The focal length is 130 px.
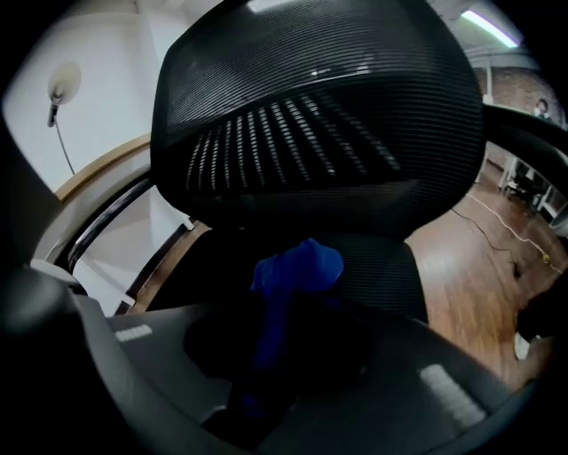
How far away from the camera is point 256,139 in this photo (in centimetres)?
15.2

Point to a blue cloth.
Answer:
[294,272]

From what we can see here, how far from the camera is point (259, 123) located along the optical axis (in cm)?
14.0

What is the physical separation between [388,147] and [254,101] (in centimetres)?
15.5

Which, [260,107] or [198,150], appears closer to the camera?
[260,107]

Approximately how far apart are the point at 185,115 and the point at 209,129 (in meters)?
0.07

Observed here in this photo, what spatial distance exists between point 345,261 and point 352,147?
157mm

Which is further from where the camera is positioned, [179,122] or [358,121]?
[179,122]

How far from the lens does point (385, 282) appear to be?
0.496 feet

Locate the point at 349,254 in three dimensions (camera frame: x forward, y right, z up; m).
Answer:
(0.198, 0.108, -0.047)

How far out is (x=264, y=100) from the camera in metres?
0.12

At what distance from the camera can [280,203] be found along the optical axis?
20.5cm

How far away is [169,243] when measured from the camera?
113.8 cm

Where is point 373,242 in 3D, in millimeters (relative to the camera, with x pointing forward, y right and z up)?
(200, 155, -29)

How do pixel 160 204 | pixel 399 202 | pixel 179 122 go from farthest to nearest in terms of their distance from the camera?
pixel 160 204 > pixel 179 122 > pixel 399 202

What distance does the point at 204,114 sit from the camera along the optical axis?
14.9cm

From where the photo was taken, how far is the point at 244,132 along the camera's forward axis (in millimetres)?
152

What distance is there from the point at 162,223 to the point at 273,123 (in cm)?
151.6
